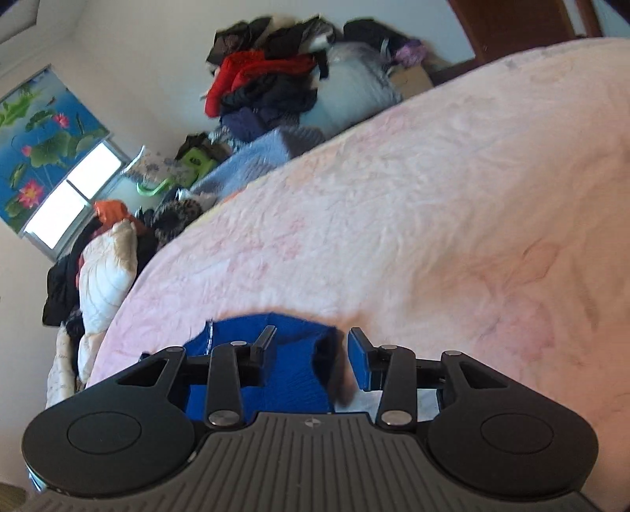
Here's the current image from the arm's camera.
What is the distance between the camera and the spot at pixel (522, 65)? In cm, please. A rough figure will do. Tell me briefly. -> Approximately 24 centimetres.
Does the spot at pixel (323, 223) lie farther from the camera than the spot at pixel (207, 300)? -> no
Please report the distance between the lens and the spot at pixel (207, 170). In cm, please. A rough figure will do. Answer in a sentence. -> I'd estimate 219 centimetres.
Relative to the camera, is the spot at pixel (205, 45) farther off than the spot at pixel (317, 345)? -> yes
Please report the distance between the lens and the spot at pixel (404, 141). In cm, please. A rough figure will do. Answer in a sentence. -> The camera is 31 centimetres from the spot at pixel (404, 141).
